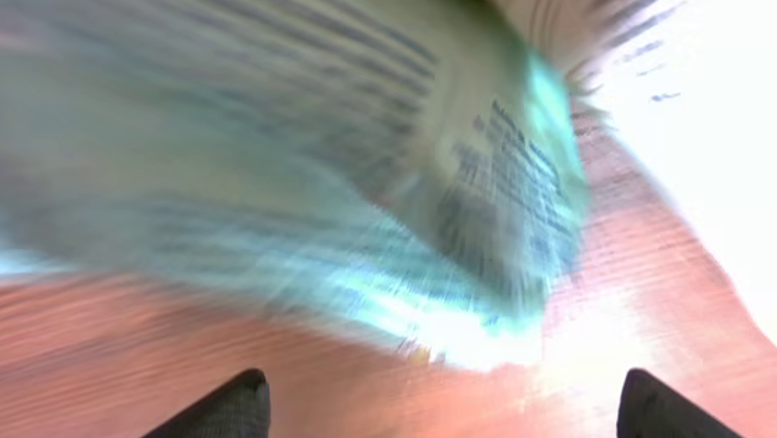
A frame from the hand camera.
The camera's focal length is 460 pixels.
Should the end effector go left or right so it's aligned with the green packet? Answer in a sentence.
In the photo, the green packet is found to the left of the gripper.
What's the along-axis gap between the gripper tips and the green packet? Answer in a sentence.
In the gripper's forward direction, the gap from the tips to the green packet measures 2.1 centimetres.
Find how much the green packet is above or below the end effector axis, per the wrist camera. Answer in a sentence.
Relative to where the jaws point in the wrist view, the green packet is 4.8 centimetres up.
